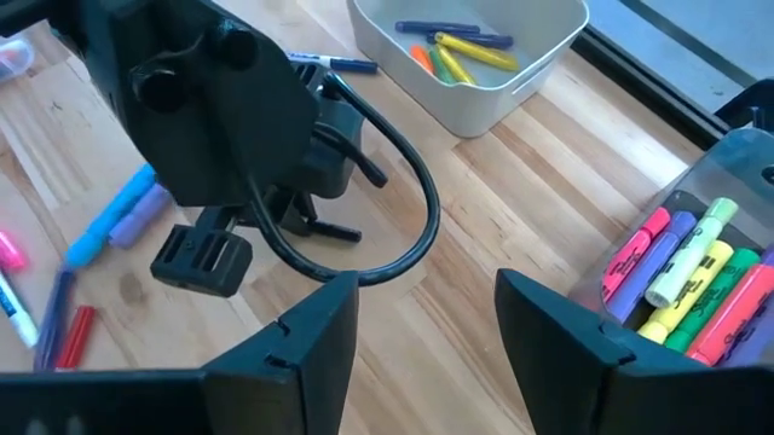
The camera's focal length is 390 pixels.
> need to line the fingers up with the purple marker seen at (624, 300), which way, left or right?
For the purple marker seen at (624, 300), it's right.
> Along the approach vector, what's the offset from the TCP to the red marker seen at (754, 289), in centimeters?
Something like 15.4 cm.
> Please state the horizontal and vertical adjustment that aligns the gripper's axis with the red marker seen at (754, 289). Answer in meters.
In the tool frame, pointing the fingers straight at the red marker seen at (754, 289) calls for a shift of 0.254 m to the right and 0.094 m down.
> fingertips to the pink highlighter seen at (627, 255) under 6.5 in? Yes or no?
no
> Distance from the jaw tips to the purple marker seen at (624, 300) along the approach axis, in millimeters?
About 160 mm along the axis.
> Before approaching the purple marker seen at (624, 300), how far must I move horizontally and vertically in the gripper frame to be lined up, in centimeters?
The sideways and vertical offset from the gripper's axis to the purple marker seen at (624, 300) is 16.4 cm to the right and 10.7 cm down.
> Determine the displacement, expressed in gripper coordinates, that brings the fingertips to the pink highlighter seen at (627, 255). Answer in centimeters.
Go 17.2 cm to the right, 8.0 cm down and 18.2 cm forward.
